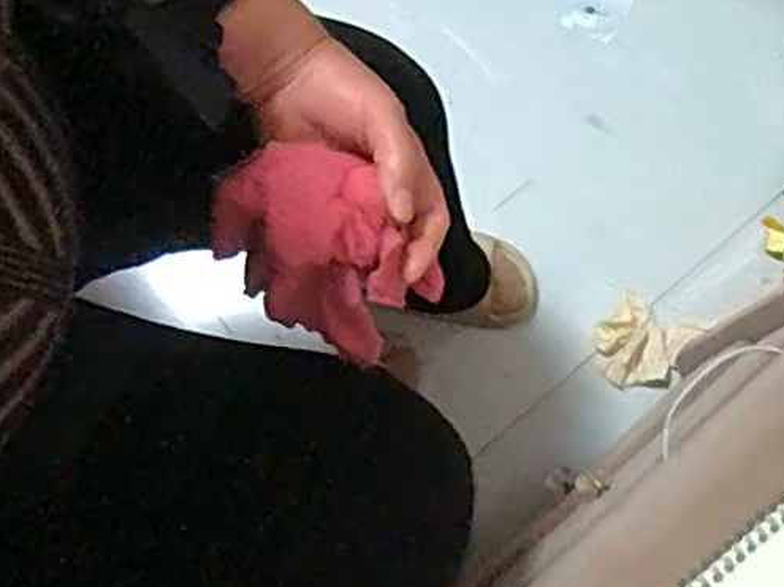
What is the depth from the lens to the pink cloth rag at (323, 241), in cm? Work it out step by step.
Edge pixels: (339, 150), (340, 356)
Real size across the view ~ 10.7 cm
Size in the image = sqrt((340 - 339)**2 + (356 - 150)**2) = 206 px
Focal length ~ 900 px
Depth = focal length * real size / size in the image = 900 * 10.7 / 206 = 46.7 cm
